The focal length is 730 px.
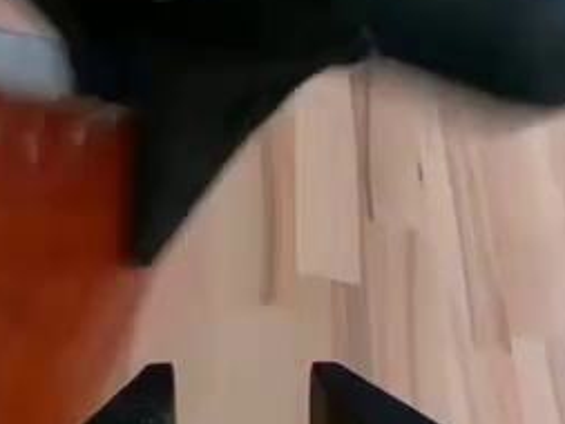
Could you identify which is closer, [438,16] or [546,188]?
[438,16]

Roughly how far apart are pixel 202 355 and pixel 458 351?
160mm

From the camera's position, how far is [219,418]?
1.239 ft

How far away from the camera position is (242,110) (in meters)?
0.18

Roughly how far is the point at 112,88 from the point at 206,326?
0.813ft

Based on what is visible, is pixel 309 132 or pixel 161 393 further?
pixel 309 132

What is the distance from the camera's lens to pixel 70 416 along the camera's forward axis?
221mm

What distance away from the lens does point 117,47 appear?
17.5 cm

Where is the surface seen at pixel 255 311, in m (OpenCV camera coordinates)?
(-0.017, 0.058, 0.424)

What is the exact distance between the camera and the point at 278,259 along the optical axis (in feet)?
1.48

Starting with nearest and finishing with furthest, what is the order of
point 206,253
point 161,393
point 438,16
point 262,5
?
point 161,393, point 438,16, point 262,5, point 206,253

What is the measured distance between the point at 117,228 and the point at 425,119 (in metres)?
0.41

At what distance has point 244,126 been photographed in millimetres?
191

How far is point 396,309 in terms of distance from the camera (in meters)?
0.46

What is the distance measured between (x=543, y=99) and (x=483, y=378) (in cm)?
35.7

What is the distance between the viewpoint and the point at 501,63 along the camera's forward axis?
4.48 inches

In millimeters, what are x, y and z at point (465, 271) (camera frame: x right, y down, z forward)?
(116, 40, 491)

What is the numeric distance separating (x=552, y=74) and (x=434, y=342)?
35.2 cm

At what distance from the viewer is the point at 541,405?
446 millimetres

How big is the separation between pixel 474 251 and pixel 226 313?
7.22 inches

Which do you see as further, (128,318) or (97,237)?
(128,318)

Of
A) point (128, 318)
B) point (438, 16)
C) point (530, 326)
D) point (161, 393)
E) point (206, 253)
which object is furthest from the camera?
point (530, 326)

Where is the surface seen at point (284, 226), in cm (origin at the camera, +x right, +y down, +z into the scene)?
(-0.1, 1.0, 46.7)
